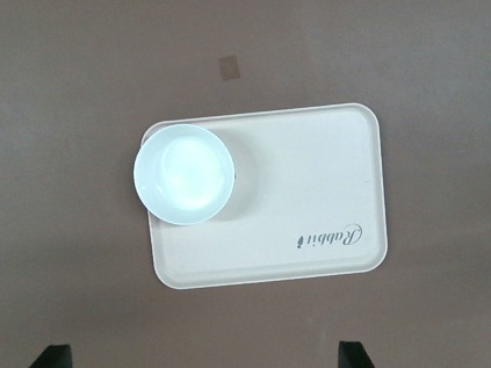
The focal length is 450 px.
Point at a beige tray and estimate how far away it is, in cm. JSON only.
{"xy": [315, 199], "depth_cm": 58.8}
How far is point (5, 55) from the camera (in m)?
0.58
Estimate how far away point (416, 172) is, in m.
0.58
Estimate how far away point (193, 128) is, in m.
0.55
